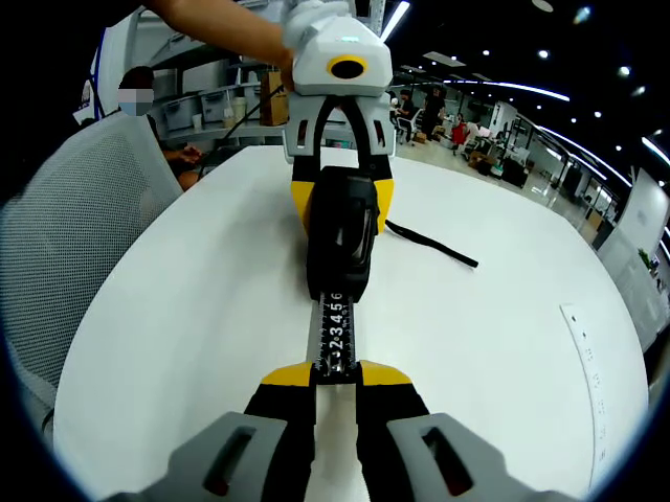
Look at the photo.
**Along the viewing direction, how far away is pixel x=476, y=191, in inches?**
Estimated at 16.5 inches.

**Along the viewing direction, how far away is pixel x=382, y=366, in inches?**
Estimated at 3.7 inches.

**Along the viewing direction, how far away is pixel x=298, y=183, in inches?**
Estimated at 6.6 inches.

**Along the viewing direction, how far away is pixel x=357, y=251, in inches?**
Estimated at 5.5 inches.

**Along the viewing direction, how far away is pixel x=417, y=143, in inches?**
Estimated at 156.4 inches.

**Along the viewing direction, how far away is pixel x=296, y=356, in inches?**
Estimated at 5.3 inches.

